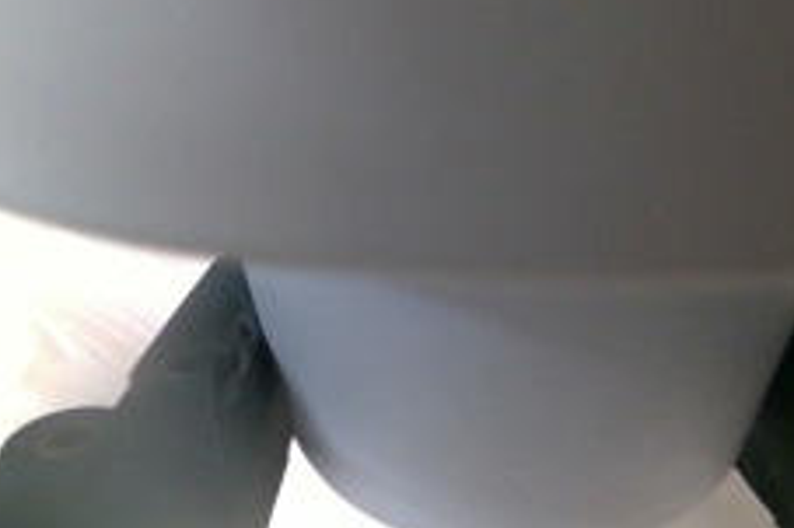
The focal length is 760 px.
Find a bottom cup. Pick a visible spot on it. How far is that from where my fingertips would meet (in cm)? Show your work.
Where the fingertips would meet: pixel (492, 295), depth ≈ 11.2 cm
Bottom cup: pixel (529, 400), depth ≈ 6.2 cm
Ahead = object depth - fingertip depth = 6.2 - 11.2 = -5.0 cm
Right of the fingertips ≈ -0.1 cm
Down from the fingertips ≈ 0.6 cm
Total distance = sqrt(ahead^2 + right^2 + down^2) = sqrt((-5.0)^2 + (-0.1)^2 + 0.6^2) = 5.0 cm
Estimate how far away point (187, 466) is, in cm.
7.1
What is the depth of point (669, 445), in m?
0.069
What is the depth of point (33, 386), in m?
0.280
